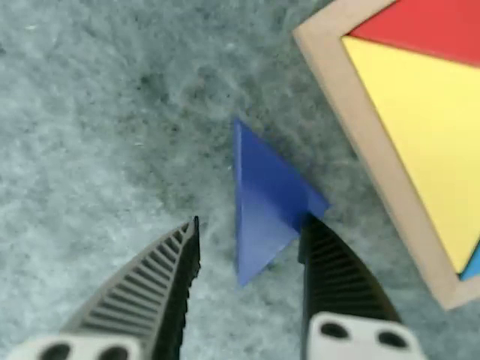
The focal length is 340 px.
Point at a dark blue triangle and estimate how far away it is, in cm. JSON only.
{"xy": [264, 201], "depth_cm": 12.0}
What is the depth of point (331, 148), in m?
0.121
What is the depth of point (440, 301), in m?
0.135
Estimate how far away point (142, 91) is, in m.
0.116
